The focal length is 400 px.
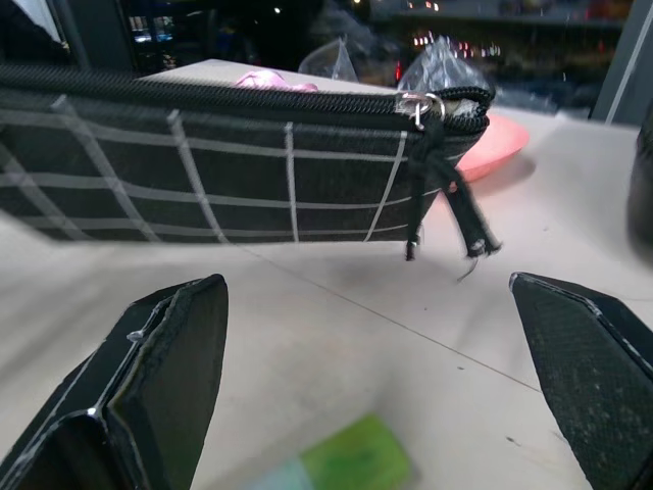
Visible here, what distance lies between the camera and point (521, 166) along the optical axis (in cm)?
36.6

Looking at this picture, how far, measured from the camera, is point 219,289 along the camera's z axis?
9.4 cm

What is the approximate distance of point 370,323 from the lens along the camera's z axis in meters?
0.22

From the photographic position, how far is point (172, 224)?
0.20 m

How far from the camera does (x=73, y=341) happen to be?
213mm

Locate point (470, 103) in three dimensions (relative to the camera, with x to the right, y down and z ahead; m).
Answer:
(0.053, -0.051, 0.143)

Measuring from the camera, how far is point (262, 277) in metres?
0.25

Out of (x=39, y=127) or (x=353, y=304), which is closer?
(x=39, y=127)

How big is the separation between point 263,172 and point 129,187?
6.0 cm

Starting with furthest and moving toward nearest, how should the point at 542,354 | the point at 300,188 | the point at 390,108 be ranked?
the point at 300,188 > the point at 390,108 > the point at 542,354

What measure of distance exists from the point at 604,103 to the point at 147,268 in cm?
78.8

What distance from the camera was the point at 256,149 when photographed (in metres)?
0.15

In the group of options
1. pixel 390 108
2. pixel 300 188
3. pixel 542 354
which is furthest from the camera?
pixel 300 188

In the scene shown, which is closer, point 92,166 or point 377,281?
point 92,166

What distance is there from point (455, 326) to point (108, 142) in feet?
0.61

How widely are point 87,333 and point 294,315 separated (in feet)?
0.37

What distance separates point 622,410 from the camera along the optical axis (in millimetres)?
64

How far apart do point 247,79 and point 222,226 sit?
0.964 feet

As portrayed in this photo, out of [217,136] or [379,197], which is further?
[379,197]

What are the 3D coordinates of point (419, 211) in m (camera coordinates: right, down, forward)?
(0.044, -0.015, 0.179)

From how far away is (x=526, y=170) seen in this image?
360mm

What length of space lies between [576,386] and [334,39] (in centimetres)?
119.9

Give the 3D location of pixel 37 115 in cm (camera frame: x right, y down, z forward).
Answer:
(-9.9, -4.5, 13.9)
